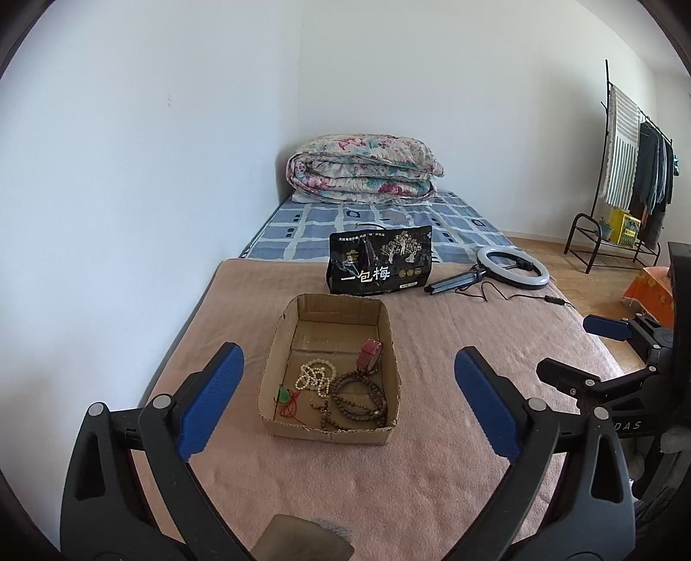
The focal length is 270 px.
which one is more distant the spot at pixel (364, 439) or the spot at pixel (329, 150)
spot at pixel (329, 150)
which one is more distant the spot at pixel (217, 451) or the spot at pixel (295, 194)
spot at pixel (295, 194)
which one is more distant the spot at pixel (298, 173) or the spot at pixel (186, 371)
spot at pixel (298, 173)
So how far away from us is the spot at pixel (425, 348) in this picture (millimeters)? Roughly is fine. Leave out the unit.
456
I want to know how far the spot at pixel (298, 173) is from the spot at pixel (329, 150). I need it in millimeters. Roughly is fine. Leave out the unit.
175
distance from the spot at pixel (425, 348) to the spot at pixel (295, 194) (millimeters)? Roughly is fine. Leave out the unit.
992
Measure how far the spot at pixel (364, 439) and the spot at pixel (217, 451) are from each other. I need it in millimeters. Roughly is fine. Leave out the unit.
199
